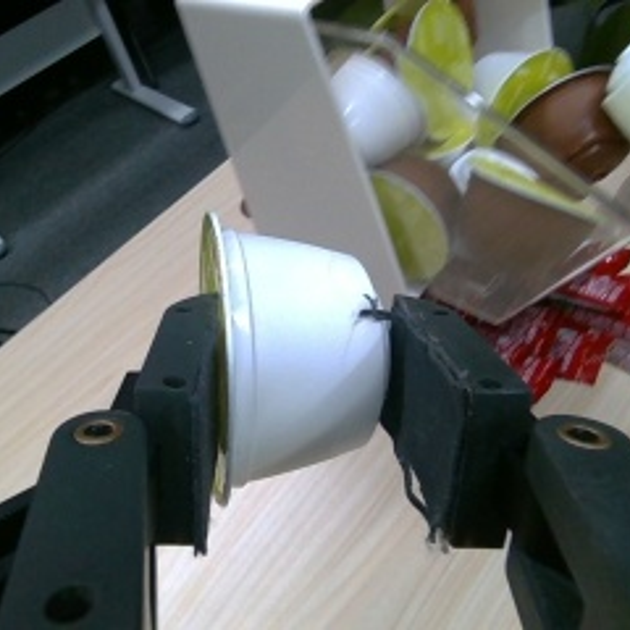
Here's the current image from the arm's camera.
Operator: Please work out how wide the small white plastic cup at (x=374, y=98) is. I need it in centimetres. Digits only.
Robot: 2.2
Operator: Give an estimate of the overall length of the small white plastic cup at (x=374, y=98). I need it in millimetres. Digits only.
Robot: 38
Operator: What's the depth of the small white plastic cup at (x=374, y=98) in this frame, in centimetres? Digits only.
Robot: 19.3
